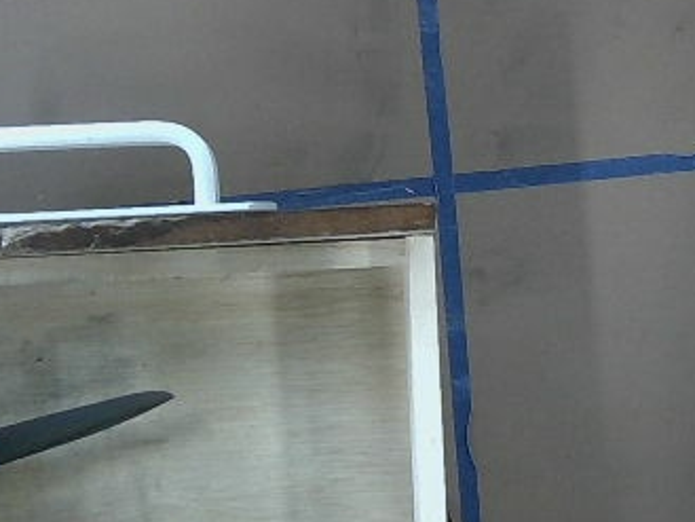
pixel (102, 288) camera range (cm) = 37.9
pixel (343, 142) camera range (cm) = 49.4
pixel (222, 64) camera range (cm) = 49.1
pixel (611, 127) camera range (cm) = 49.0
pixel (546, 485) camera range (cm) = 51.4
